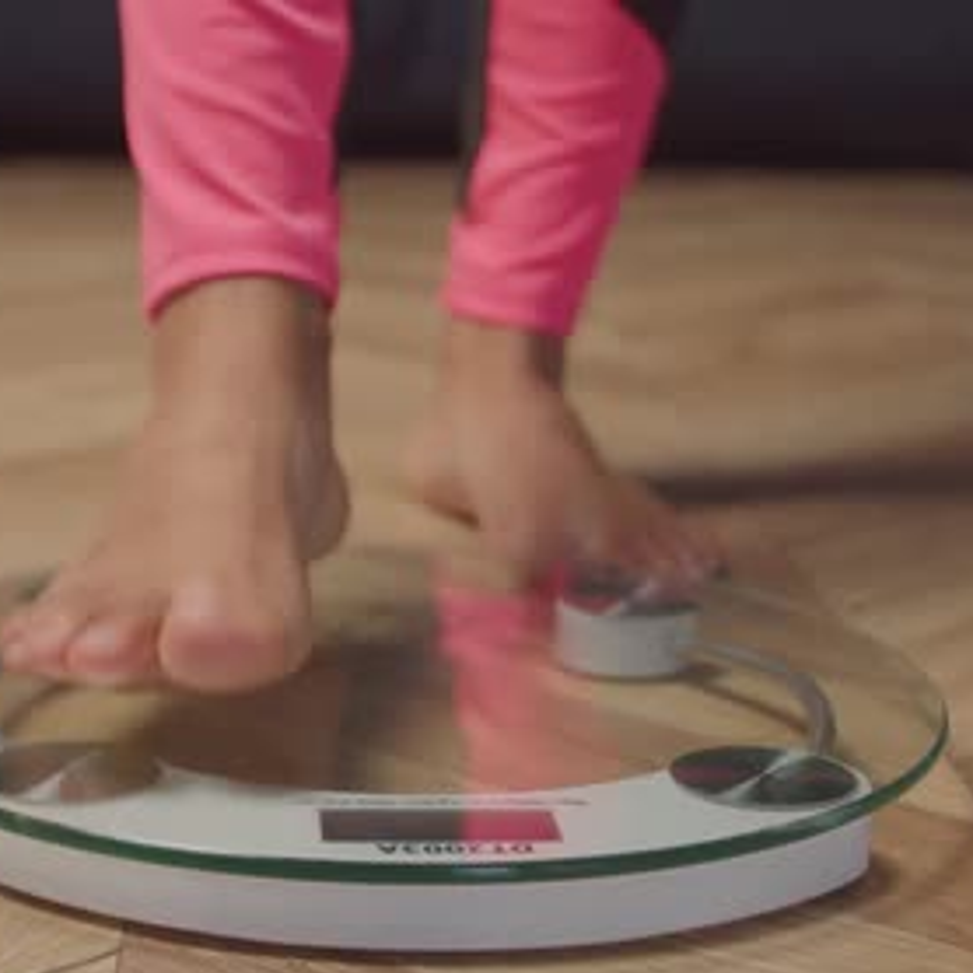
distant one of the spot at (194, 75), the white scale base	spot at (194, 75)
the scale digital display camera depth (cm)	94.7
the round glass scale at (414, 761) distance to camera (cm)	102.1
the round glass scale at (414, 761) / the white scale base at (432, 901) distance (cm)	10.2
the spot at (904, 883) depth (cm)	98.4
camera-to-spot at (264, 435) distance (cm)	104.9
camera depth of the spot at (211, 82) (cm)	106.3
